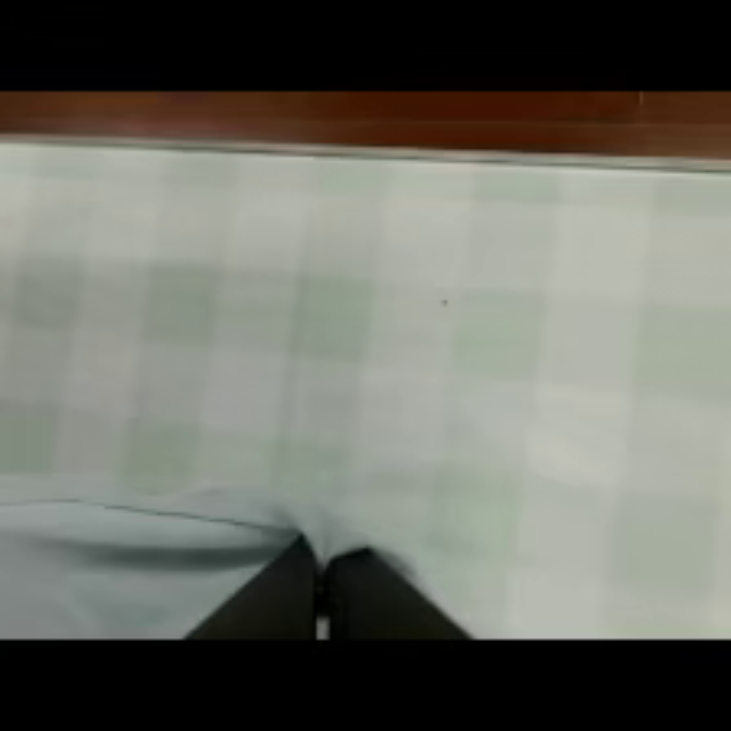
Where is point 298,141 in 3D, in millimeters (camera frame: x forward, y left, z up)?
(364, 9, 129)

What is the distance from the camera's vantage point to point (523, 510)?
1.060ft

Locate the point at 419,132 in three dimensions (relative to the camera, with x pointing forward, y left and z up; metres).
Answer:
(0.350, -0.048, 0.128)

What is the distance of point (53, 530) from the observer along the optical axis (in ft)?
1.236

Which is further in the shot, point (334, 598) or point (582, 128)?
point (582, 128)

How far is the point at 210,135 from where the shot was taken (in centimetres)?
37.7

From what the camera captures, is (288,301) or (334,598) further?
(288,301)

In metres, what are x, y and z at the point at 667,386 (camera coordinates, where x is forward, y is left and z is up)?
(0.315, -0.147, 0.008)

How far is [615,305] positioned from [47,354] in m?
0.276

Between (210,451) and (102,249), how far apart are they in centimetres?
12.0

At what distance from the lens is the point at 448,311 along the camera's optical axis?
13.34 inches

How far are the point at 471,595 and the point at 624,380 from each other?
4.46 inches

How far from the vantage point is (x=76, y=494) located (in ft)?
1.233

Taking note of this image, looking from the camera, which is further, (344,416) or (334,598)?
(344,416)

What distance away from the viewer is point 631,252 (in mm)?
322

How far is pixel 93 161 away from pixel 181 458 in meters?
0.163

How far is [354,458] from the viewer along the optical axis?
343 mm

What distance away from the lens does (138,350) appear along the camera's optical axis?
1.228ft

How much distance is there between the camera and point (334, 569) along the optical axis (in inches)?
6.86

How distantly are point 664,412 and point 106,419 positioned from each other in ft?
0.849

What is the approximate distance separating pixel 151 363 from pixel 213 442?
5.2cm
